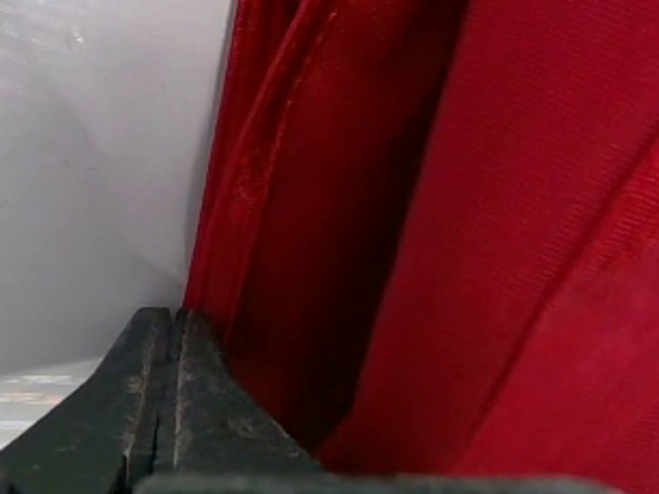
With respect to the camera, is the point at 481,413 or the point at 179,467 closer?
the point at 179,467

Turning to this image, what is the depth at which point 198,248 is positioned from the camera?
136 millimetres

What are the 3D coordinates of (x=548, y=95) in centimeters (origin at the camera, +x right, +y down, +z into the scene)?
(2.5, -1.8, 10.3)

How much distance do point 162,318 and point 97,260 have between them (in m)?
0.014

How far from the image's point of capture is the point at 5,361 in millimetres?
133

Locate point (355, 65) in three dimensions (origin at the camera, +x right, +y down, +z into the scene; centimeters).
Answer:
(0.3, -2.6, 12.0)

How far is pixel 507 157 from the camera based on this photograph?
0.348 feet

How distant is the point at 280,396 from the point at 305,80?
0.196ft

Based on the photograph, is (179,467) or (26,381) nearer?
(179,467)

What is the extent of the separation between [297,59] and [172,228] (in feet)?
0.125

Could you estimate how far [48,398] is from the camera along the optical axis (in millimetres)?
141

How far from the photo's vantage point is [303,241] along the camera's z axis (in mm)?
136

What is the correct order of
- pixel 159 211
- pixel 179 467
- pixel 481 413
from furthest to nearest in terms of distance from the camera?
pixel 159 211
pixel 481 413
pixel 179 467

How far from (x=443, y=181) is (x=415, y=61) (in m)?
0.022

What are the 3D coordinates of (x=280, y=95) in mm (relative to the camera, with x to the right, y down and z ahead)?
(-7, -21, 119)

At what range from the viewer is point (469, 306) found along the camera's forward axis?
11.1 cm

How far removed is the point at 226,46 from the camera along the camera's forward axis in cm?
12.7

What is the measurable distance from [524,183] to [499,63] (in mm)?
15

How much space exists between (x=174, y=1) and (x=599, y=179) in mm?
62

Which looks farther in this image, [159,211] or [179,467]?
[159,211]

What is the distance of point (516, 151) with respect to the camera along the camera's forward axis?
0.105 meters

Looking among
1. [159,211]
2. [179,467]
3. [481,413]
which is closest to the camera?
[179,467]

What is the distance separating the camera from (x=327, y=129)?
126mm
